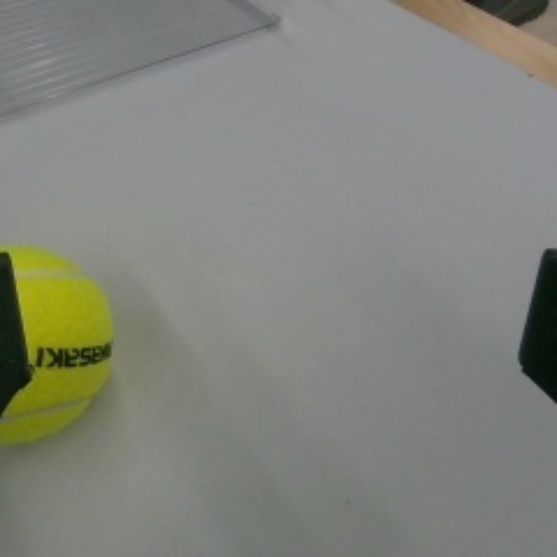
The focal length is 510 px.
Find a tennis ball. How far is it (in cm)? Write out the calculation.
Pixel: (68, 321)
Edge pixels: (30, 246), (56, 430)
Size in the image = √((56 - 30)² + (430 - 246)²) = 186 px
Physical size ≈ 6.1 cm
Depth = focal length × physical size / size in the image = 510 × 6.1 / 186 = 16.7 cm
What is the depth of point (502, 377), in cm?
21.1
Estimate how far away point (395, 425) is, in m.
0.196
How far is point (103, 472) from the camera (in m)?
0.181
